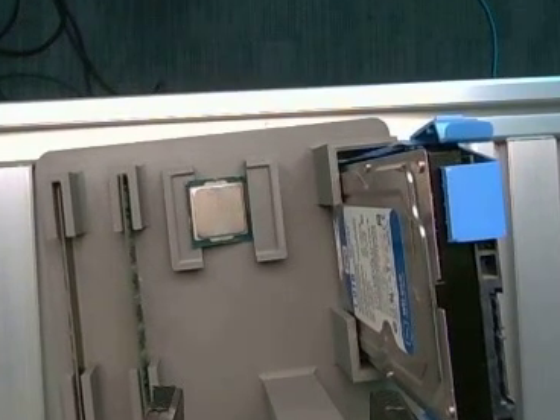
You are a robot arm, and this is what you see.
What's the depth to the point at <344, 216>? 32.6cm.
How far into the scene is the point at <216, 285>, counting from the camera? 35.1cm.
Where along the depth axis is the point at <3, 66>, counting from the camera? 114.0cm.
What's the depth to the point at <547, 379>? 38.6cm.
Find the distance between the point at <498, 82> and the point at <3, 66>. 104.3cm.
